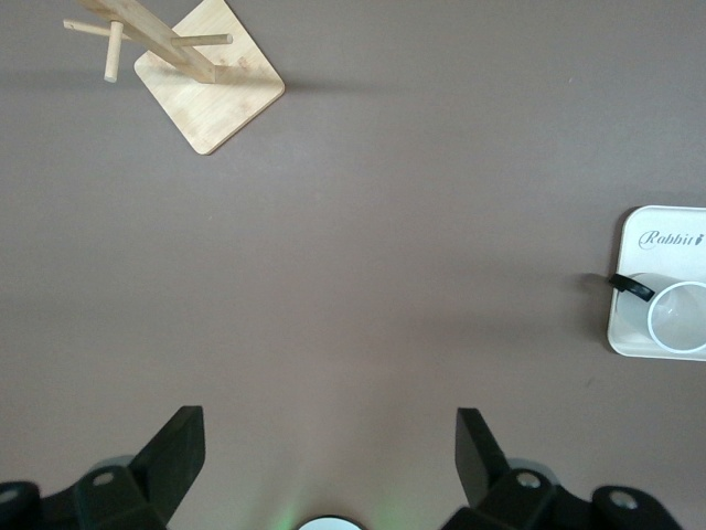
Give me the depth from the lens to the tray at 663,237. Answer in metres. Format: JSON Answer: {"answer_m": 0.607}
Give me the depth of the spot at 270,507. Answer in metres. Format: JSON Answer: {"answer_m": 0.711}
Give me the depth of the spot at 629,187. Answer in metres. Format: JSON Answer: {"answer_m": 0.601}
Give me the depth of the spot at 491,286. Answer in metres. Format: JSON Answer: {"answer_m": 0.633}
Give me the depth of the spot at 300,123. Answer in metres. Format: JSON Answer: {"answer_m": 0.612}
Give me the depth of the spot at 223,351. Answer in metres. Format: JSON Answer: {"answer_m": 0.672}
